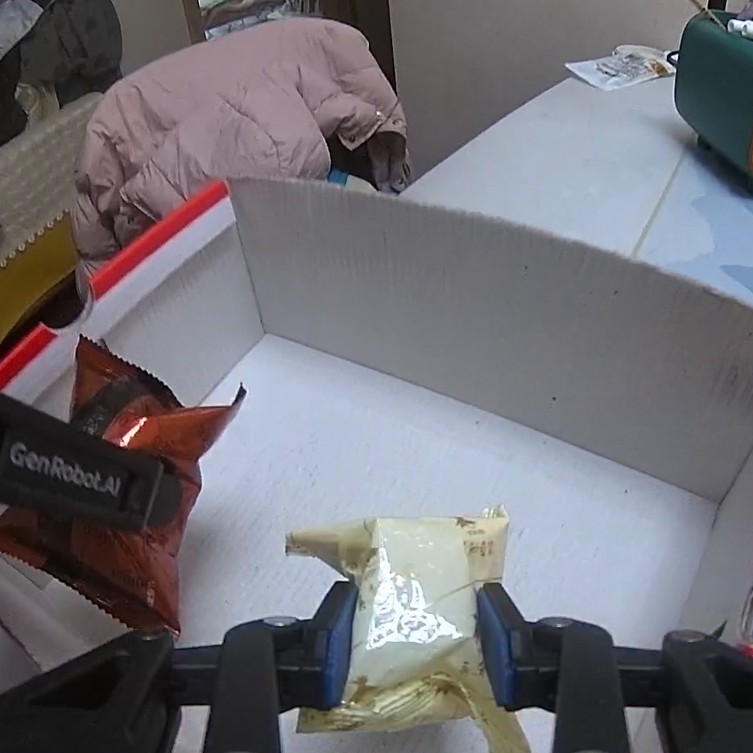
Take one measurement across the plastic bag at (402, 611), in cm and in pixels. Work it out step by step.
Real size ≈ 4.9 cm
Opposite edges: (394, 519), (412, 727)
Size in the image = √((412 - 394)² + (727 - 519)²) = 209 px
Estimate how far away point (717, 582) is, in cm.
19.3
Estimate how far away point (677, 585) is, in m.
0.24
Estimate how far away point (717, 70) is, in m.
0.39
